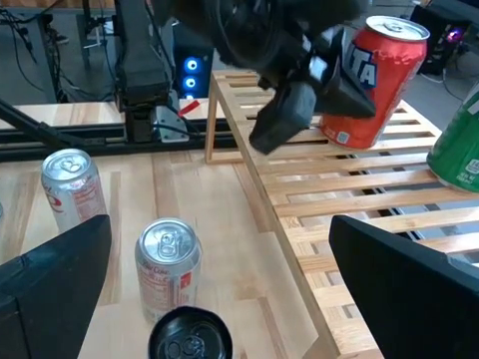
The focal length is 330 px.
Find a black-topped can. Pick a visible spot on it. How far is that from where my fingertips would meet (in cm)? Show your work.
Where the fingertips would meet: pixel (231, 232), depth ≈ 10.9 cm
Black-topped can: pixel (192, 338), depth ≈ 21.0 cm
Forward = object depth − fingertip depth = 21.0 − 10.9 = 10.1 cm
Right of the fingertips ≈ -1.5 cm
Down from the fingertips ≈ 8.6 cm
Total distance = √(forward² + right² + down²) = √(10.1² + (-1.5)² + 8.6²) = 13.3 cm
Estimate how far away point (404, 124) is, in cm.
41.0
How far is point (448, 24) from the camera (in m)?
2.70
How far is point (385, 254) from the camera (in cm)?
8.1
